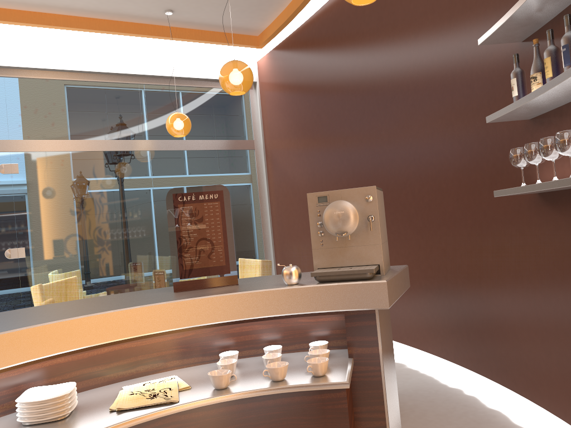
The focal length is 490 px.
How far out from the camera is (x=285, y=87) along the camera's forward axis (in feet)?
21.8

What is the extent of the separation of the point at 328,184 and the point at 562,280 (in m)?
3.42

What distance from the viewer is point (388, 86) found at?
460 centimetres

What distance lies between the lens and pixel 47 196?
236 inches

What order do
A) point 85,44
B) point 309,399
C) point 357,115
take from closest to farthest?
point 309,399 → point 357,115 → point 85,44

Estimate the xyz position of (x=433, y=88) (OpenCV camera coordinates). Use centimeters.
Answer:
(117, -99, 392)

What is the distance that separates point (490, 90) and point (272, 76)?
4205 mm

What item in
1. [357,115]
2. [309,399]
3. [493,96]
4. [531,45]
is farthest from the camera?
[357,115]

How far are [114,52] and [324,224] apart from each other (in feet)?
18.2

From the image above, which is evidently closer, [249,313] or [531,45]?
[249,313]

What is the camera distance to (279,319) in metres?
1.82

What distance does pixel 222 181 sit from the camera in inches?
278

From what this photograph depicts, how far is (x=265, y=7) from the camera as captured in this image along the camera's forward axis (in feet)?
19.8

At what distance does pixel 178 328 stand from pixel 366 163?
371cm

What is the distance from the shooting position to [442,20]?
12.2 ft

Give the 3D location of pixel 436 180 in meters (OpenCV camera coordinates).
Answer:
(1.22, -0.27, 3.99)

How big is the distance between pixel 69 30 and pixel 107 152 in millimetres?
1493

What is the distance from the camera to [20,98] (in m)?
5.93

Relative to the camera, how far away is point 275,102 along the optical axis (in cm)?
692

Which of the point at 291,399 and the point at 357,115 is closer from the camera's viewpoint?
the point at 291,399

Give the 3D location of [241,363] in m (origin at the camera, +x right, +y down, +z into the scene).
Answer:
(-0.17, 0.56, 1.87)

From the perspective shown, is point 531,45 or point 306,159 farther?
point 306,159

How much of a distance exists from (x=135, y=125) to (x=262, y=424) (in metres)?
5.66
